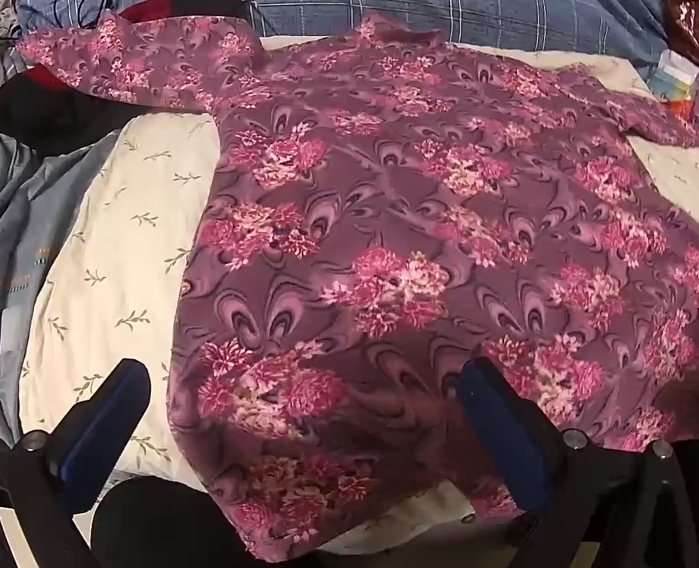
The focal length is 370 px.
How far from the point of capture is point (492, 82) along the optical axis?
1.087ft

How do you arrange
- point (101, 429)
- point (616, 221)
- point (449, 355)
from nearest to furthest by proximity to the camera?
1. point (101, 429)
2. point (449, 355)
3. point (616, 221)

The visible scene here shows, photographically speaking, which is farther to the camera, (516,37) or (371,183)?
(516,37)

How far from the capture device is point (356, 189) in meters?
0.22

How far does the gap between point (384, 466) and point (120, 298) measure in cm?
17.8

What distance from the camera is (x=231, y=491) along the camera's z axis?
0.14 metres

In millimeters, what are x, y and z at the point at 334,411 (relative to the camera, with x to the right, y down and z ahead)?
(-6, 53, 147)

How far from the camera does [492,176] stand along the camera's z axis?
0.24m

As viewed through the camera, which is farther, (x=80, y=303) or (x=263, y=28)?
(x=263, y=28)

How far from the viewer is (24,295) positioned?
0.650 feet

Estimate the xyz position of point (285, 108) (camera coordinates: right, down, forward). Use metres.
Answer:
(-0.050, -0.143, 0.275)

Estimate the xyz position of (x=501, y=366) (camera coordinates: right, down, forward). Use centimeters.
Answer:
(7.2, 4.0, 16.1)

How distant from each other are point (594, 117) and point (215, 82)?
0.41m

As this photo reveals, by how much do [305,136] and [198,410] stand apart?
0.20 meters

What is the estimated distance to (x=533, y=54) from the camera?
414 mm

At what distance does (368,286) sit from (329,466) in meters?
0.09

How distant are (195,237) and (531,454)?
203mm

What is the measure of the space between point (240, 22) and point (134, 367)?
434 mm

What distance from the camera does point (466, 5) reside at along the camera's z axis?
37.1cm

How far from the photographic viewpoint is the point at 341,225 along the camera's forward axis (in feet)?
0.68

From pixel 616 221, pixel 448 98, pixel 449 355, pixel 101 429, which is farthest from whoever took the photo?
pixel 448 98

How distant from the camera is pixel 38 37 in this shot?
0.27m

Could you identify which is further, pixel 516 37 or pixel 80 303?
pixel 516 37
